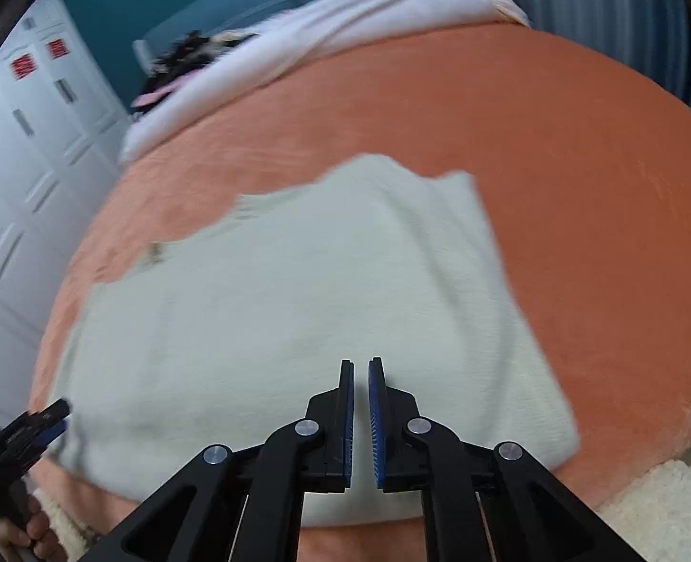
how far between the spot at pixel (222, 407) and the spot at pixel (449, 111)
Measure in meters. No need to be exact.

0.41 meters.

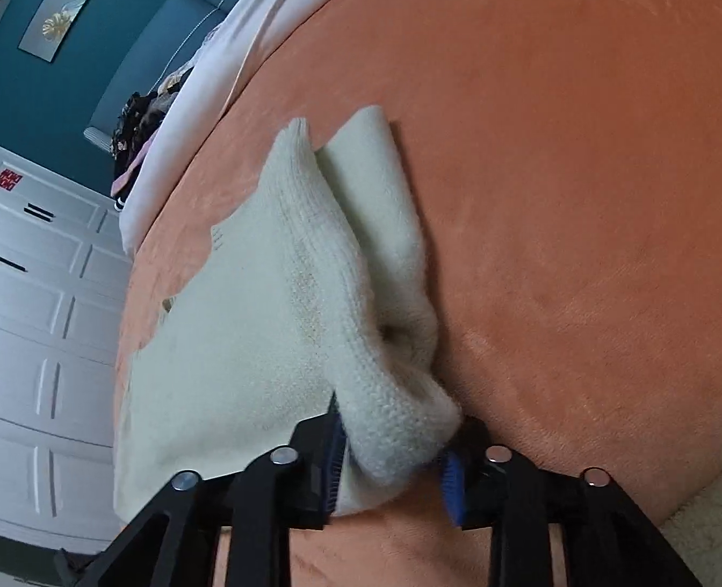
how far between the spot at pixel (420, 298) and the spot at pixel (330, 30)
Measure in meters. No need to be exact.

0.58 meters.

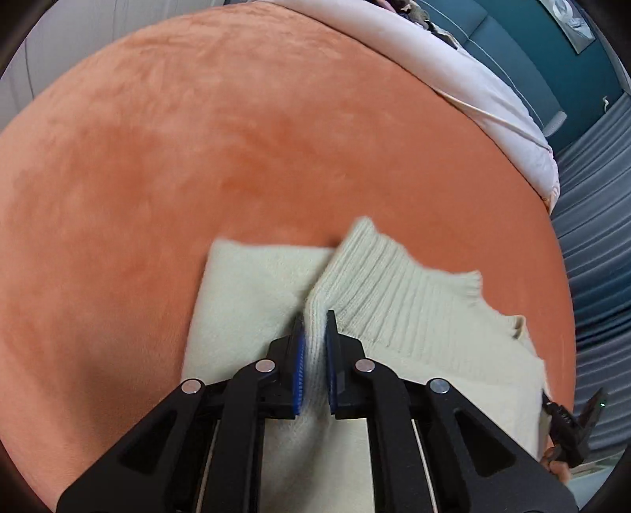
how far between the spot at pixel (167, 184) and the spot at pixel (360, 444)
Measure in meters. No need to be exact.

0.18 meters.

